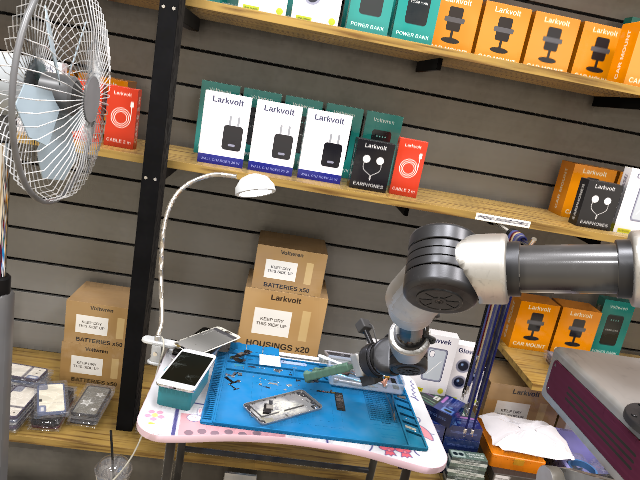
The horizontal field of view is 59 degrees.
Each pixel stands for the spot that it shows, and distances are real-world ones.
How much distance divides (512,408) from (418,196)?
2.479ft

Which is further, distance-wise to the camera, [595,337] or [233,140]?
[595,337]

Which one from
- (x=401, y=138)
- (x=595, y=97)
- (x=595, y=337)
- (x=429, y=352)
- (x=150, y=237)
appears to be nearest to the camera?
(x=150, y=237)

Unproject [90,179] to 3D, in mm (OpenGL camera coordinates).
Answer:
(-679, 179, -1682)

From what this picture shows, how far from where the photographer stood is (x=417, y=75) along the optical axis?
166.0 centimetres

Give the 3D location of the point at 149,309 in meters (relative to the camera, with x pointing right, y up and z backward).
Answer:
(-0.442, -0.180, -1.476)

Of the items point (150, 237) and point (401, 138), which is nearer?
point (150, 237)

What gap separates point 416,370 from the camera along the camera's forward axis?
1069mm

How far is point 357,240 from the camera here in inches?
70.13

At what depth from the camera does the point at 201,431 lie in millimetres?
1056

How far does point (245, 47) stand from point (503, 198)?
902 millimetres

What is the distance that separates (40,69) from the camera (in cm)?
101.4

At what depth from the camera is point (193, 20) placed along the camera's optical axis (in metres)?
1.48

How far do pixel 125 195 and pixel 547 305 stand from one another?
1.34 m

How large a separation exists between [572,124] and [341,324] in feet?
3.10

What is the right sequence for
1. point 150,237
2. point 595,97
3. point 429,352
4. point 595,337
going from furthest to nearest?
point 595,337 > point 595,97 > point 429,352 > point 150,237

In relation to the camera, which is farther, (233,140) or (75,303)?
(75,303)

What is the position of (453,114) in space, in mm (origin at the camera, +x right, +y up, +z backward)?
(398, 374, -1696)

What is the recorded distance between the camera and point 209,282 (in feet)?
5.87

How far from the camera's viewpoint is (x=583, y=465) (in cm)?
163.7

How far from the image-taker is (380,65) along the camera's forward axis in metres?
1.65

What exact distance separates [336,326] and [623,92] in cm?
105.3

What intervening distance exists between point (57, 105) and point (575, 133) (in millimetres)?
1444
